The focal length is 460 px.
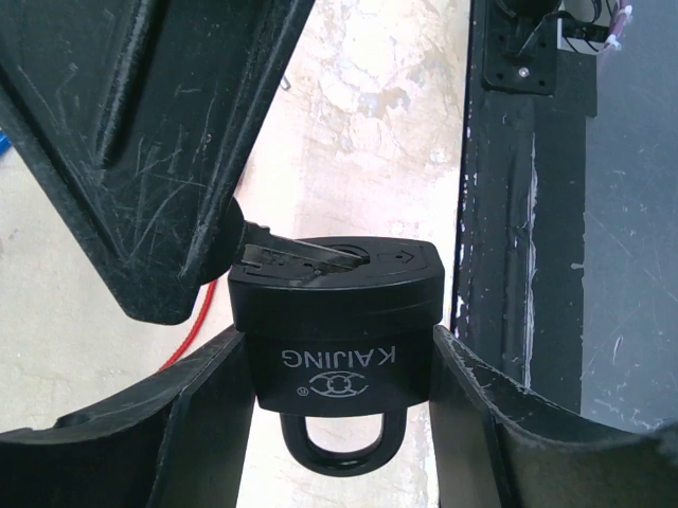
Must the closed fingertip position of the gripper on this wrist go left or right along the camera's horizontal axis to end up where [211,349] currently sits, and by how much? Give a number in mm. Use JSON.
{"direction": "left", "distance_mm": 33}

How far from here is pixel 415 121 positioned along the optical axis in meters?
0.410

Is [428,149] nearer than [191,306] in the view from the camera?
No

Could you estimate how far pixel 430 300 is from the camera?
4.61 inches

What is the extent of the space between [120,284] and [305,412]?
6.5cm

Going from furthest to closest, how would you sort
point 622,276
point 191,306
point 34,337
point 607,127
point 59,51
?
point 607,127, point 622,276, point 34,337, point 191,306, point 59,51

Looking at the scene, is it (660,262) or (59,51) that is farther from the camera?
(660,262)

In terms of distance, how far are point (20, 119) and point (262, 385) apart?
0.278 ft

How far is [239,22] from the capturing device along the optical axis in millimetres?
84

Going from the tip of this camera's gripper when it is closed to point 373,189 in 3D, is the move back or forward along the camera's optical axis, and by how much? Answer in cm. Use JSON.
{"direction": "forward", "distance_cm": 24.7}

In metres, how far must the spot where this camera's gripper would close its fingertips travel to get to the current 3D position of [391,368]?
0.029

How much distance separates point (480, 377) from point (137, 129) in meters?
0.084

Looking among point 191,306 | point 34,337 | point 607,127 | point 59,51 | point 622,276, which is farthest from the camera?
point 607,127

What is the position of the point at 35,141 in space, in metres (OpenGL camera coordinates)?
(-0.052, 0.019, -0.081)

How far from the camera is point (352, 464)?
5.86 inches

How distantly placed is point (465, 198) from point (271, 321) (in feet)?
1.032

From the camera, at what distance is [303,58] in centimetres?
41.5

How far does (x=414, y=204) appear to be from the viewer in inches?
15.56

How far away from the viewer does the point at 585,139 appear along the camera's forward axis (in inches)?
16.06

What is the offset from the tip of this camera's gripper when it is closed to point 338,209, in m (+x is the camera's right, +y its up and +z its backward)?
(-0.001, 0.064, -0.243)

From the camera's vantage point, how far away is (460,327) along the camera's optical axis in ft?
1.229

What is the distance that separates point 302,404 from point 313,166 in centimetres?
29.2

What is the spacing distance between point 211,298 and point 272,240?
10.37 inches

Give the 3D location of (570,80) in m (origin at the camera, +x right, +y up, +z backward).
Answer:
(0.220, 0.165, -0.418)

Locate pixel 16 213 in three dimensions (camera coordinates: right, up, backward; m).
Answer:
(-0.256, 0.032, -0.375)

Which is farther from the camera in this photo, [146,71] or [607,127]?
[607,127]

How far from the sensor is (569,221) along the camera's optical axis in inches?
15.44
